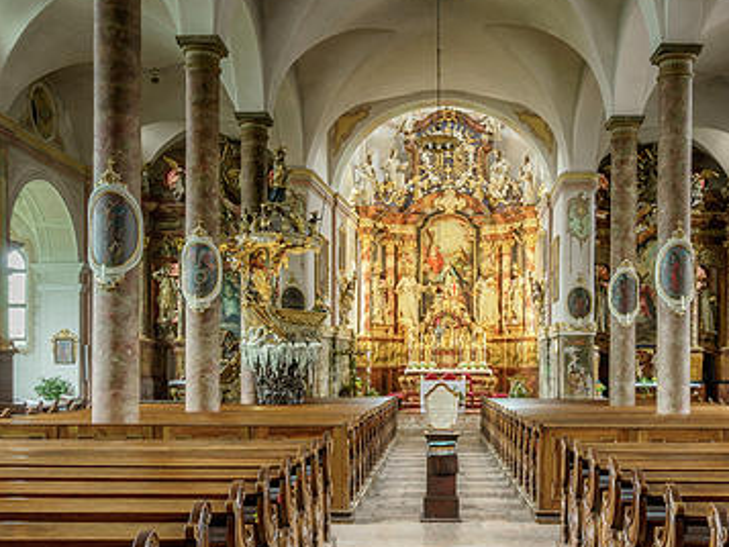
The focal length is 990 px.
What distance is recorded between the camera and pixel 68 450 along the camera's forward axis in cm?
744

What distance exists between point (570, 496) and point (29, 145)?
56.0ft

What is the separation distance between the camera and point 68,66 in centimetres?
2299

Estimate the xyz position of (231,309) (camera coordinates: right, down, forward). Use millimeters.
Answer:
(-2228, 618, 17191)

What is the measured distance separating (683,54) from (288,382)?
8.73 meters

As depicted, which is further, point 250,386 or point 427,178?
point 427,178

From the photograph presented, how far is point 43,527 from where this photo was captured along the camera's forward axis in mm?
3973

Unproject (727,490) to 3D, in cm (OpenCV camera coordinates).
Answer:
(183, 109, 484)

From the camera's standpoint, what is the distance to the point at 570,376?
23.9 m

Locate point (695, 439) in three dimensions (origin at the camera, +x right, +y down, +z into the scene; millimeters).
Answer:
(3216, 1614, 9370)

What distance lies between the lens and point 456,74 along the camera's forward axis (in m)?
24.8

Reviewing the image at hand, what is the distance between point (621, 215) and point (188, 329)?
8.66 meters

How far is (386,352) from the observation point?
31.1m

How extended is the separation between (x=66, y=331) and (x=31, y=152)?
460cm

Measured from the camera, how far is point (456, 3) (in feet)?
68.0

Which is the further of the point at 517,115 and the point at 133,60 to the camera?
the point at 517,115

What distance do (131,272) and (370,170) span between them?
21240 millimetres

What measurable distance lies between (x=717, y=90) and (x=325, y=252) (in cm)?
1089

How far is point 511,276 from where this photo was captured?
3098cm

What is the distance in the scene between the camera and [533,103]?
24.4m

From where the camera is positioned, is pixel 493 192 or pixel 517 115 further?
pixel 493 192

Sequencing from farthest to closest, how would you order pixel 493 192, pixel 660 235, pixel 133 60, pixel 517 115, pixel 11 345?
pixel 493 192 > pixel 517 115 > pixel 11 345 > pixel 660 235 > pixel 133 60

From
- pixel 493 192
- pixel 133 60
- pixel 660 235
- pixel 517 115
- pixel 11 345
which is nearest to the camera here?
pixel 133 60
